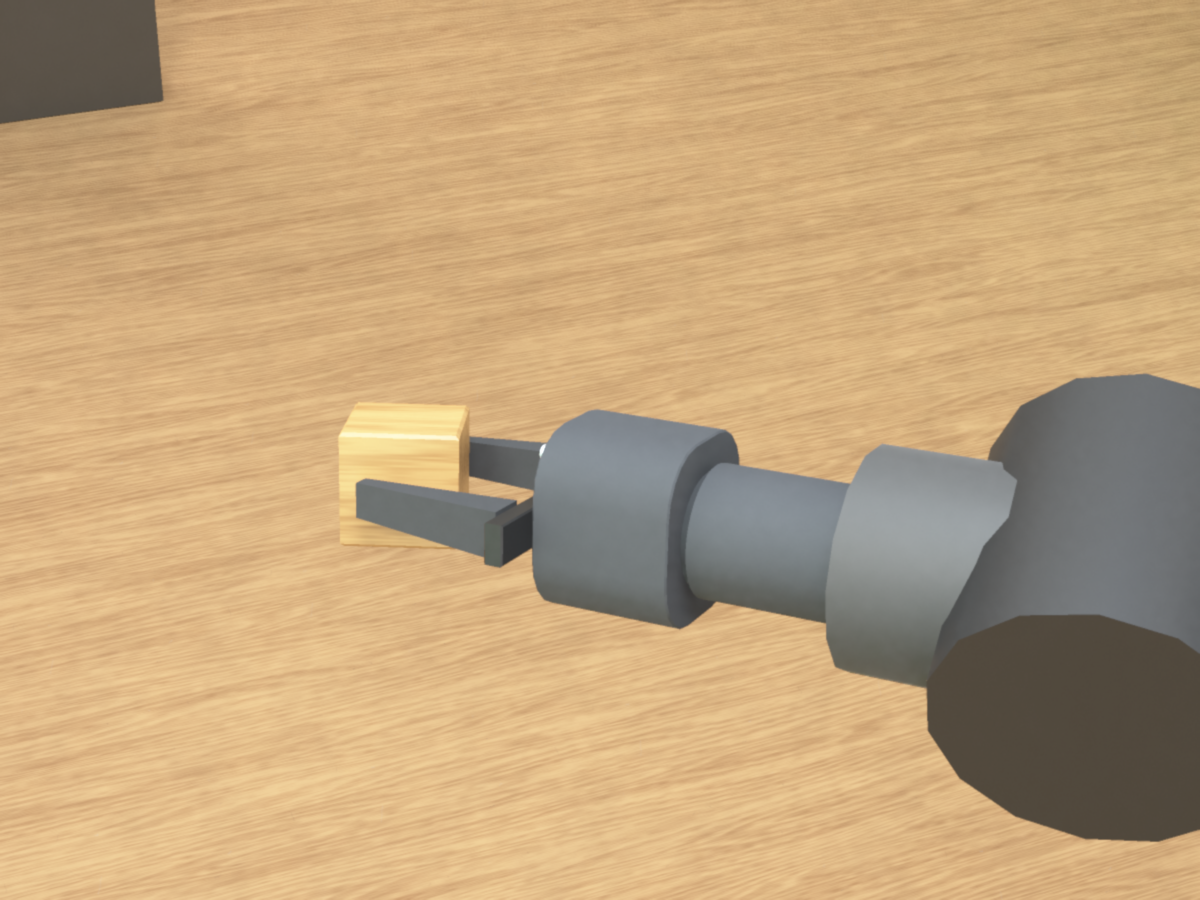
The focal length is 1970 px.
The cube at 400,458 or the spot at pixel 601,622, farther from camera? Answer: the spot at pixel 601,622
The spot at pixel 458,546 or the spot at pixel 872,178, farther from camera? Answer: the spot at pixel 872,178
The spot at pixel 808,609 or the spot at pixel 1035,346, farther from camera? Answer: the spot at pixel 1035,346
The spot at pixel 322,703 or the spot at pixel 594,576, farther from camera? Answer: the spot at pixel 322,703
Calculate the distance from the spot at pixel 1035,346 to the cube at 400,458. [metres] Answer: 1.74 m
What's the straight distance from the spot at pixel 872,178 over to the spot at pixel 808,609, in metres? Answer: 1.96 m
